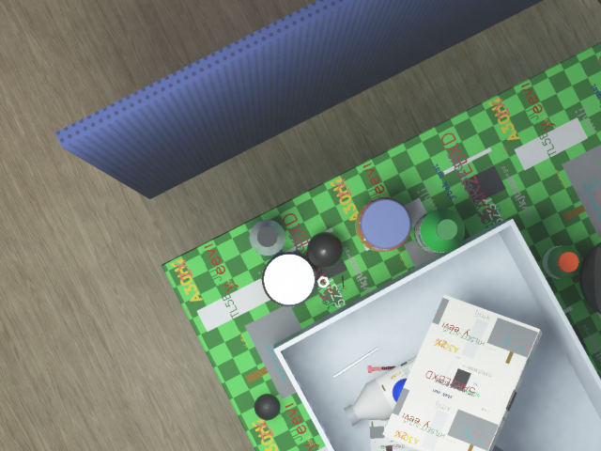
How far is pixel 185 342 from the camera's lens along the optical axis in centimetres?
360.8

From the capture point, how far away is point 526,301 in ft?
8.86

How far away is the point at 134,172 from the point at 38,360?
0.86 meters

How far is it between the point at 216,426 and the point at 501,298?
3.521ft

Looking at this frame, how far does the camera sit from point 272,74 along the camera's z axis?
2477mm

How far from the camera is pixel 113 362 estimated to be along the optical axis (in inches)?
141.93

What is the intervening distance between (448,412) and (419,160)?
41.5 cm

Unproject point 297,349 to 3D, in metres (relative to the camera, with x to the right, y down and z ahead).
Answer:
(-0.005, 0.193, 2.693)

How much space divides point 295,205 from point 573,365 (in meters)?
0.50

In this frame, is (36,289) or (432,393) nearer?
(432,393)

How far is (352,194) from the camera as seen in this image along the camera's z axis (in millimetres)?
2704

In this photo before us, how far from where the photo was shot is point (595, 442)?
2.70 m

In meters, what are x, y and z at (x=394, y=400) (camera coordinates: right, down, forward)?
(0.143, 0.265, 2.607)

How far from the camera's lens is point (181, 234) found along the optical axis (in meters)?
3.62

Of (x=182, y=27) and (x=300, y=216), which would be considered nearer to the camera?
(x=300, y=216)

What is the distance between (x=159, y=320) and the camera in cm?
360.9
